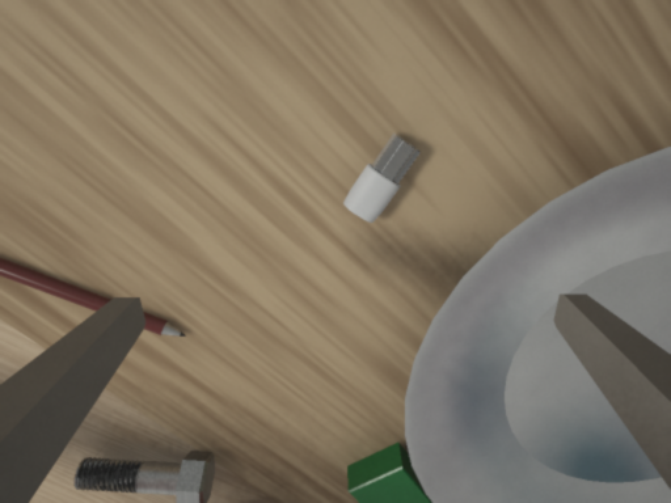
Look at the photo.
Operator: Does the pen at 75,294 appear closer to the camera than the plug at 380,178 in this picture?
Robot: No.
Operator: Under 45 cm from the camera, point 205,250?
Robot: Yes.
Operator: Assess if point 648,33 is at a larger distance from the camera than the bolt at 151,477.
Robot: No.
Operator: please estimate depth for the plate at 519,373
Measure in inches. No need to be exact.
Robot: About 8 in.
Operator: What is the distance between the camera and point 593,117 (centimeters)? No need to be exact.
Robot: About 17 cm.
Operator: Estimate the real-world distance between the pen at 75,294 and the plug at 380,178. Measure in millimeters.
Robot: About 145 mm.
